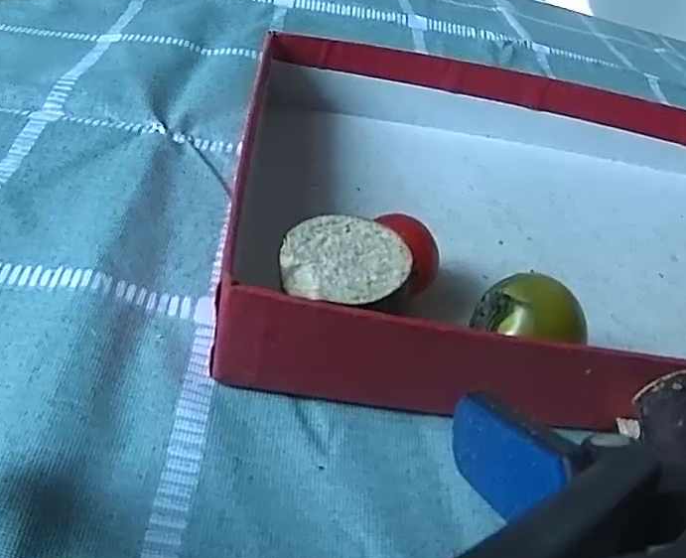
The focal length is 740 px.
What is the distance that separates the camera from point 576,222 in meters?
0.296

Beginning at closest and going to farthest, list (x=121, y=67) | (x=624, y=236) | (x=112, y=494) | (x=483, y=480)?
(x=483, y=480)
(x=112, y=494)
(x=624, y=236)
(x=121, y=67)

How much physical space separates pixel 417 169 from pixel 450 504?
16.0 centimetres

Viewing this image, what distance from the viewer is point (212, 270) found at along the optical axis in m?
0.228

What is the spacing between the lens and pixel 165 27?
38.5cm

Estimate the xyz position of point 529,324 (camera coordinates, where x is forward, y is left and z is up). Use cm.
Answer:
(19.0, -4.9, -1.2)

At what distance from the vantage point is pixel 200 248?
235 millimetres

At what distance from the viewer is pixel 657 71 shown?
1.721ft

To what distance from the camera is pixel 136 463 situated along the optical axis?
0.539ft

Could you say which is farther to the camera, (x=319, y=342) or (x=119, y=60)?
(x=119, y=60)

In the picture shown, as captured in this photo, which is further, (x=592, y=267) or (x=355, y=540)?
(x=592, y=267)

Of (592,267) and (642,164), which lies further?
(642,164)

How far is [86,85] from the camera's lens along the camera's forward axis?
0.307m

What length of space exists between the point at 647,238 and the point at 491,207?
7.4 cm

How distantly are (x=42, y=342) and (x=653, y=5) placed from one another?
42.77 inches

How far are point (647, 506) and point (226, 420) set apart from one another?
0.374 ft

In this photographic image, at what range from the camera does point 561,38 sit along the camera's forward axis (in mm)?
531

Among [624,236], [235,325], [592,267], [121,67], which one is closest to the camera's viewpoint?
[235,325]

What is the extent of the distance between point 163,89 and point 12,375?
0.185 metres

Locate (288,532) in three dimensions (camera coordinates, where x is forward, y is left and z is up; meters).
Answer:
(0.159, 0.011, -0.057)

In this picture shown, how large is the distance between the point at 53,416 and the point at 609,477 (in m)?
0.127

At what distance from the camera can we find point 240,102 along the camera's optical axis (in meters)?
0.324

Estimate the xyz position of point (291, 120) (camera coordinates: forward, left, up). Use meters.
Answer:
(0.317, 0.022, 0.069)
